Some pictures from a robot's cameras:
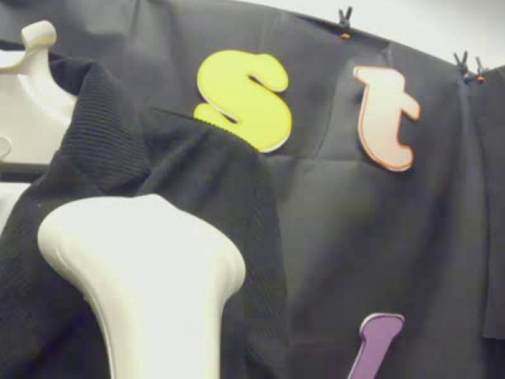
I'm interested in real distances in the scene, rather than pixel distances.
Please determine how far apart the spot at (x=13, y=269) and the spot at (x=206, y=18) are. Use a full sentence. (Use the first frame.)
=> The spot at (x=13, y=269) and the spot at (x=206, y=18) are 32.7 in apart.
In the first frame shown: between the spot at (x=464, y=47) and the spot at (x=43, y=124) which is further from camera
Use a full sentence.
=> Between the spot at (x=464, y=47) and the spot at (x=43, y=124), the greater distance from the camera belongs to the spot at (x=464, y=47).
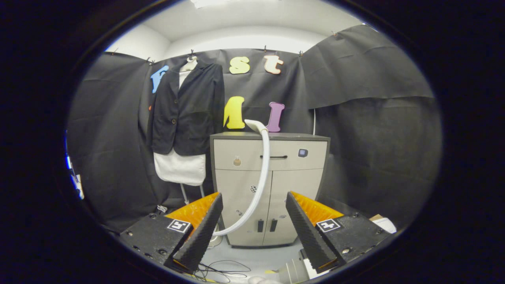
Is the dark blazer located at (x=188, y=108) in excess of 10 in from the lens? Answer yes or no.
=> yes
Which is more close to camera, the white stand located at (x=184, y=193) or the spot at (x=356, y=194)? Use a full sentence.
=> Of the white stand located at (x=184, y=193) and the spot at (x=356, y=194), the one in front from the camera's view is the spot at (x=356, y=194).
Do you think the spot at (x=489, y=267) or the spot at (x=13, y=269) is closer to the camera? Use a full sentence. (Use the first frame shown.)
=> Of the spot at (x=489, y=267) and the spot at (x=13, y=269), the camera is closer to the spot at (x=13, y=269).
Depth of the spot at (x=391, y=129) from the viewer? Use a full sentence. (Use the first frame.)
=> Along the camera's viewing axis, the spot at (x=391, y=129) is 34.8 in out.
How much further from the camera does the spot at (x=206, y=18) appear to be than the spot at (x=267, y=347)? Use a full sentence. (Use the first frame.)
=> The camera's distance to the spot at (x=206, y=18) is greater than its distance to the spot at (x=267, y=347) by 24.1 in.
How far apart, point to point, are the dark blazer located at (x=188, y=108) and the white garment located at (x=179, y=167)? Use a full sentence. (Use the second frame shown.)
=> distance from the dark blazer located at (x=188, y=108) to the white garment located at (x=179, y=167) is roughly 14.3 in
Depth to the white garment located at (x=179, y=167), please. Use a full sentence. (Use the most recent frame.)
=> The scene depth at the white garment located at (x=179, y=167) is 22.5 in.
